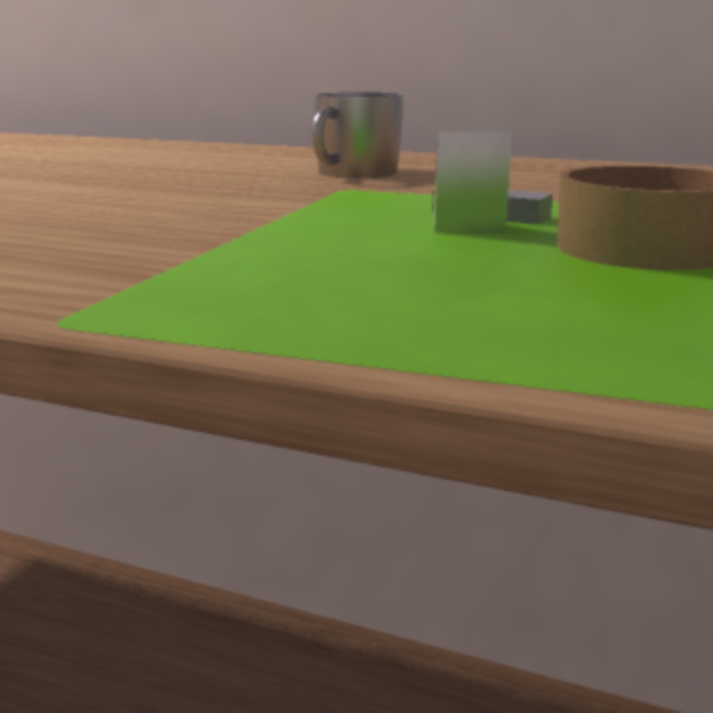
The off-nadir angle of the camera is 70 deg.
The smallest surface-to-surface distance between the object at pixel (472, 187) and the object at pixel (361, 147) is 200 millimetres.
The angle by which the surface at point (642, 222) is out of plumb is 2 deg.
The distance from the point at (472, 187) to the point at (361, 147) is 244 millimetres.
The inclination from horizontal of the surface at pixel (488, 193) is 90 deg.
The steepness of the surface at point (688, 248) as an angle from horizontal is 87 deg.
